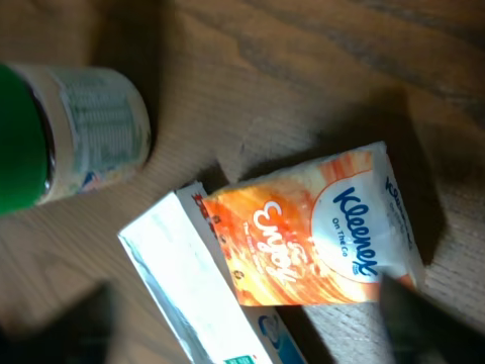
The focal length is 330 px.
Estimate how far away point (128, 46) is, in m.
0.182
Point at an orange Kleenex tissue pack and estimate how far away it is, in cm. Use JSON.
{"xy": [321, 238], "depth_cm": 11.0}
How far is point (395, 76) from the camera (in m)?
0.115
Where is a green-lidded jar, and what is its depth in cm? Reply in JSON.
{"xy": [7, 131], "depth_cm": 12.7}
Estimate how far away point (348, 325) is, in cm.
14.7
